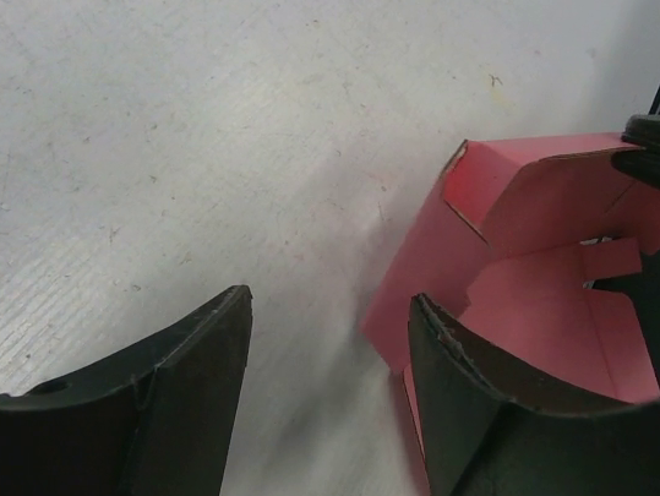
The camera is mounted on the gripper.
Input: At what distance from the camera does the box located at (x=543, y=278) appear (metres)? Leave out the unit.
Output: 0.220
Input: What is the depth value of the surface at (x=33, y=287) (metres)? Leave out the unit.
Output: 0.153
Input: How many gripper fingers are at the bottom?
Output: Two fingers.
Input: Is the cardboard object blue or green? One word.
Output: Red.
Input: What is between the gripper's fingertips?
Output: Nothing is clearly held between the fingertips, though one finger overlaps the red cardboard in view.
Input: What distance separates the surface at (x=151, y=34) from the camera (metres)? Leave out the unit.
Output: 0.184
